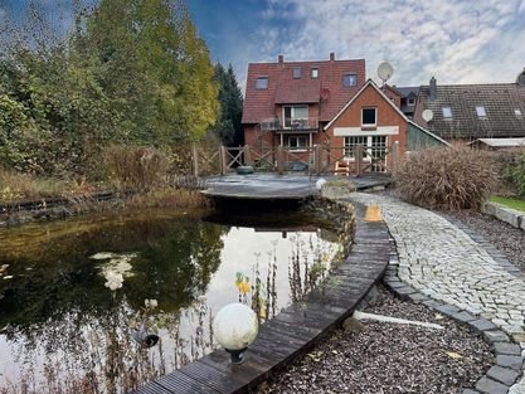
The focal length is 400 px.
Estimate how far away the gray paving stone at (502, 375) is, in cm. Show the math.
Edge pixels: (489, 368), (516, 380)
Real size ~ 16.0 cm
Size in the image = sqrt((516 - 489)**2 + (380 - 368)**2) = 30 px
Depth = focal length * real size / size in the image = 400 * 16.0 / 30 = 213.3 cm
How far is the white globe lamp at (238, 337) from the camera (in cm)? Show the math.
Edge pixels: (235, 302), (235, 364)
Real size ~ 33.2 cm
Size in the image = 364 - 302 = 62 px
Depth = focal length * real size / size in the image = 400 * 33.2 / 62 = 214.2 cm
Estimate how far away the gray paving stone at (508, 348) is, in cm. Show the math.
Edge pixels: (492, 347), (520, 350)
Real size ~ 17.7 cm
Size in the image = sqrt((520 - 492)**2 + (350 - 347)**2) = 28 px
Depth = focal length * real size / size in the image = 400 * 17.7 / 28 = 252.9 cm
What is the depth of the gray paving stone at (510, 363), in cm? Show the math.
Edge pixels: (495, 360), (522, 364)
Real size ~ 16.3 cm
Size in the image = sqrt((522 - 495)**2 + (364 - 360)**2) = 27 px
Depth = focal length * real size / size in the image = 400 * 16.3 / 27 = 241.5 cm
